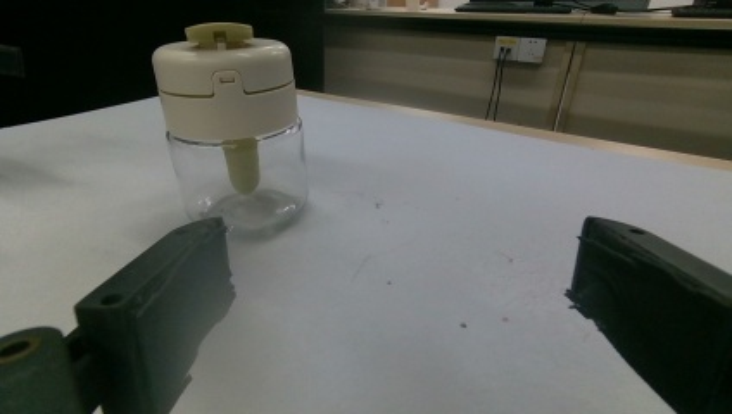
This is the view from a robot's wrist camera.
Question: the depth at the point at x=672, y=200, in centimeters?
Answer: around 29.2 cm

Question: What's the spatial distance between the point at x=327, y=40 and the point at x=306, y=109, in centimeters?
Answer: around 133.7 cm

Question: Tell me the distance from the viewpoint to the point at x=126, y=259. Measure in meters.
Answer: around 0.231 m

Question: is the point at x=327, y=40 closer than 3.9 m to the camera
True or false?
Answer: true

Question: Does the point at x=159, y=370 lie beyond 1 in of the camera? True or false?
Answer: true

